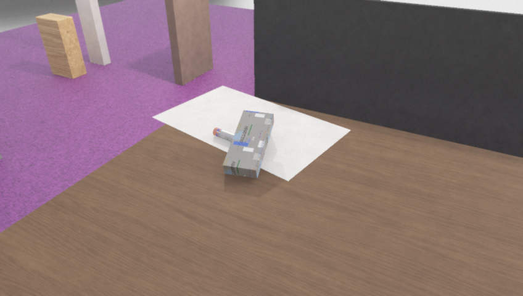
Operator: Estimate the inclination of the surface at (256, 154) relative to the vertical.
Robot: about 71°
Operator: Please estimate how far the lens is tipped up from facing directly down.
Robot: about 58°
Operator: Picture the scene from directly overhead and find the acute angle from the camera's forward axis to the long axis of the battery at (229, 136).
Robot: about 56°
